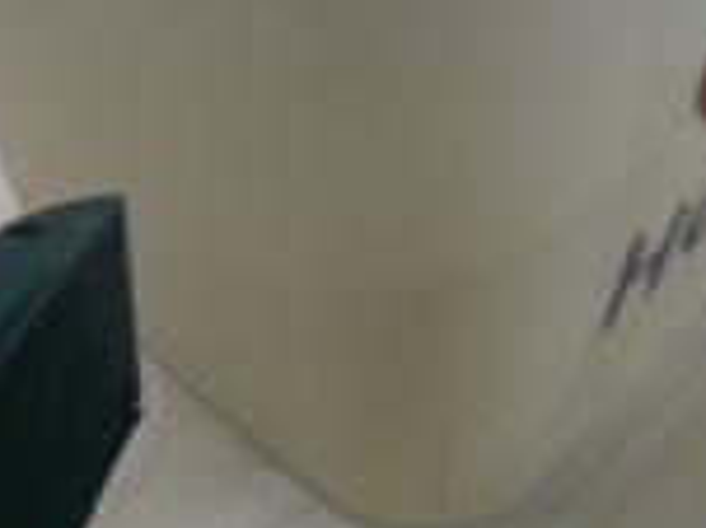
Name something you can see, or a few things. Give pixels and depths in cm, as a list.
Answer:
- bin (413, 39): 10.2 cm

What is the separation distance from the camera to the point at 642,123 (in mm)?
131

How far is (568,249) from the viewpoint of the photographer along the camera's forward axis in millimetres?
135

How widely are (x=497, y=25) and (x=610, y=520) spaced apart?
11.3 centimetres

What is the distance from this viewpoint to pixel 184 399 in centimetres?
20.6

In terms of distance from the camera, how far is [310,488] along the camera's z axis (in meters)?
0.189

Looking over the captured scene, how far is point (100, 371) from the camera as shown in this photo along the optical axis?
3.77 inches

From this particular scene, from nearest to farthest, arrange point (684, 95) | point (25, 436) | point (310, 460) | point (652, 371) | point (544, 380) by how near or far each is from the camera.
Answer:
1. point (25, 436)
2. point (684, 95)
3. point (544, 380)
4. point (310, 460)
5. point (652, 371)

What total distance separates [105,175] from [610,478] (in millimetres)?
106

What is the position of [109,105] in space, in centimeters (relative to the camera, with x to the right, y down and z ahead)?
(-3.6, -2.4, 15.1)

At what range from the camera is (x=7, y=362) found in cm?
7.7

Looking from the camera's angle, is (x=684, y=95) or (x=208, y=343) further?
(x=208, y=343)

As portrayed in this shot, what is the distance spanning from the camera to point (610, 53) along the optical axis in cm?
11.3

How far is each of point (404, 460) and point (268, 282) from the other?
0.042m

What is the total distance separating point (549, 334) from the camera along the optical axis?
5.84 inches

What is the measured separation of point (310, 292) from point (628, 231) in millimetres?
52

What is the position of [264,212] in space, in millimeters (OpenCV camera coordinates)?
(-10, -6, 121)
